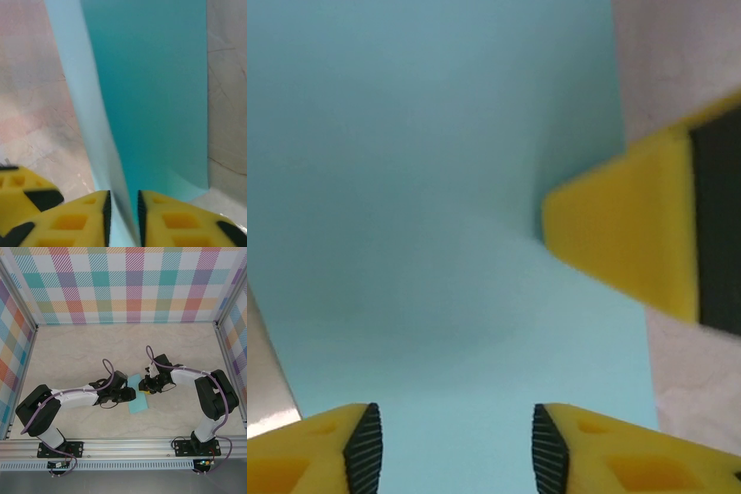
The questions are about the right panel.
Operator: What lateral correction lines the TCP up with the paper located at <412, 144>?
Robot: Left: 12 mm
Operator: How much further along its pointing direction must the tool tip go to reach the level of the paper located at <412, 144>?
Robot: 63 mm
